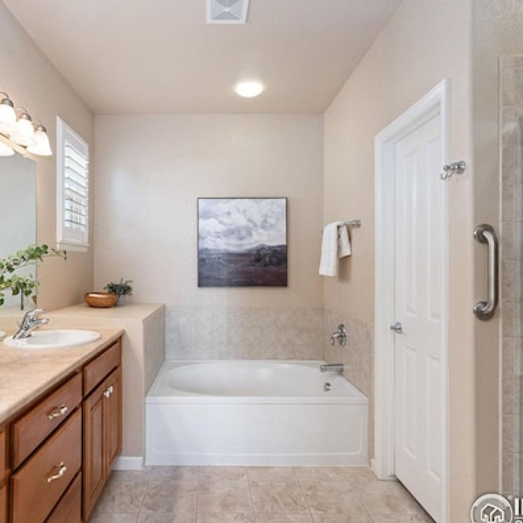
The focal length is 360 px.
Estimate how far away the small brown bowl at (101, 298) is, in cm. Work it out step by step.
Edges: (84, 299), (118, 299)
Physical size ≈ 26.2 cm
Apparent size = 118 − 84 = 34 px
Depth = focal length × physical size ÷ apparent size = 360 × 26.2 ÷ 34 = 277.4 cm
